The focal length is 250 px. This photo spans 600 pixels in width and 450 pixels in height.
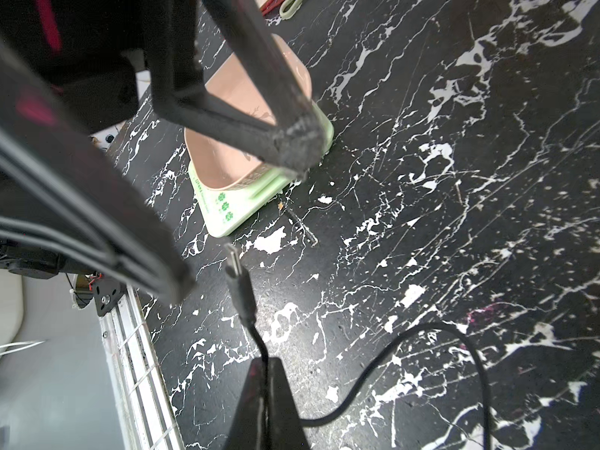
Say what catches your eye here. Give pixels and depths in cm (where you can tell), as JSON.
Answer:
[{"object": "table", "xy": [426, 195], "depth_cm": 23.1}, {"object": "scale", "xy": [227, 210], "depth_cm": 29.2}, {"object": "cable", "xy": [426, 327]}]

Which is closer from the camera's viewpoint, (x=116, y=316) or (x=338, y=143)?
(x=338, y=143)

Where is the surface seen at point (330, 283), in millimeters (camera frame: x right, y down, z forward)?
(27, 52, 245)

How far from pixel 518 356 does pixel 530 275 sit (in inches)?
2.02

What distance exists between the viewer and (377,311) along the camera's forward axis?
0.224 meters

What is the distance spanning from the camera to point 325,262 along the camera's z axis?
252mm

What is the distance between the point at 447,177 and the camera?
0.746ft

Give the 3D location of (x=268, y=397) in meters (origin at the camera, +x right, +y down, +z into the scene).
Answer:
(-0.009, 0.047, 0.072)

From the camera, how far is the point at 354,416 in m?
0.212

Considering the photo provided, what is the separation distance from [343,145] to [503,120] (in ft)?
0.415

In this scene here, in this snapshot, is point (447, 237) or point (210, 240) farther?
point (210, 240)

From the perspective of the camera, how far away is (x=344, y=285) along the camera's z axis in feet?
0.787

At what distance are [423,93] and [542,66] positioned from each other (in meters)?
0.078

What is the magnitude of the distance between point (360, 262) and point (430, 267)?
0.054m

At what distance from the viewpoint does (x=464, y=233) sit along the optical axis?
0.214 metres

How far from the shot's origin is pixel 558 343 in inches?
7.08

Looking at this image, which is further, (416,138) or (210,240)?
(210,240)

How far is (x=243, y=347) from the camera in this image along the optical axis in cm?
26.6
